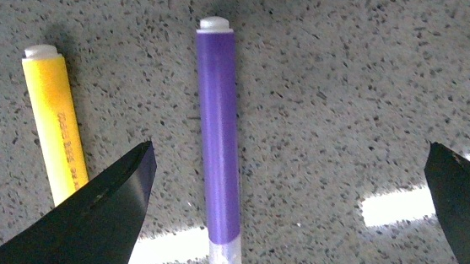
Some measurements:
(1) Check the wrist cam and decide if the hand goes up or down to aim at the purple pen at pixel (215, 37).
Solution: Head up to aim at the purple pen.
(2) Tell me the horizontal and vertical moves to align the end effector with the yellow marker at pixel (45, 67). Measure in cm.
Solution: Approximately 9.7 centimeters left and 0.6 centimeters up.
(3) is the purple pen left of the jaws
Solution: yes
